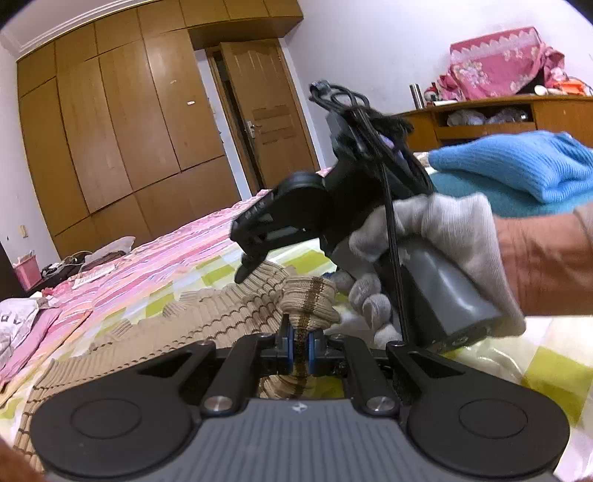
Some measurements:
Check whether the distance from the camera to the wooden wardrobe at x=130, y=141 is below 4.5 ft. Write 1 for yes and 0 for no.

0

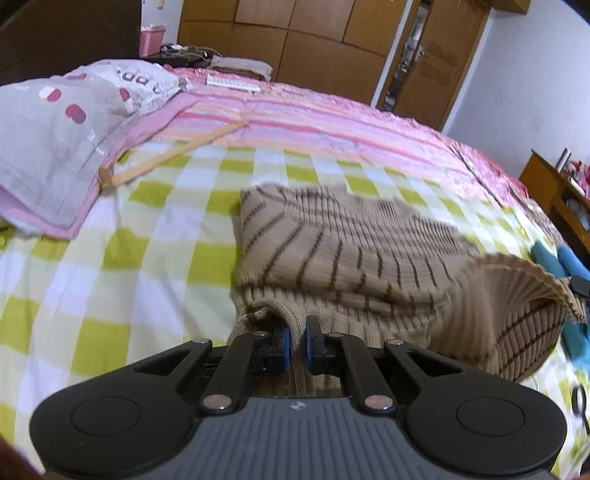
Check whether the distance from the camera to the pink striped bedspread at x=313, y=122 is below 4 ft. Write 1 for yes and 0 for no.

1

